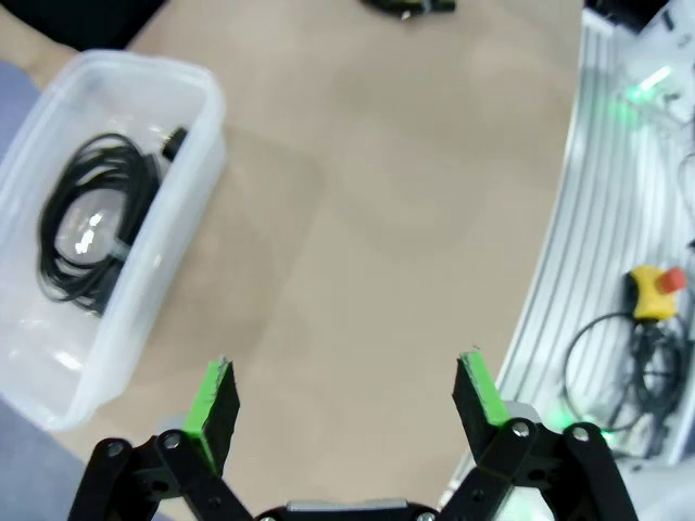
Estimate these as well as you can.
What is the range offset of the surface at (388, 308) behind the surface at (110, 448)? Report lengths in inches. A rough figure will do. Reply in plain English.
Answer:
Around 12 inches, I think.
At what distance from the camera does the surface at (399, 327) appear? Report lengths in inches. A rough figure will do. Reply in plain English.
Answer:
15 inches, roughly.
Camera-to-surface at (480, 97) range? Report lengths in inches. A rough figure will do. Reply in plain English.
Answer:
Approximately 17 inches.
From this vantage point, how far off is the surface at (651, 115)? Report lengths in inches. A rough figure will do. Reply in plain English.
Answer:
Somewhere near 24 inches.
Estimate how far from the lens the surface at (505, 288) is. Report lengths in inches. A rough figure will do. Reply in plain English.
Answer:
About 15 inches.
Could you estimate how far the surface at (521, 176) is from the camera? Report lengths in inches. A rough figure will do. Reply in plain English.
Answer:
Roughly 16 inches.
distance the surface at (480, 97) and the surface at (399, 327)
Report lengths in inches. A rough figure will do. Reply in plain English.
Answer:
Best guess: 11 inches.
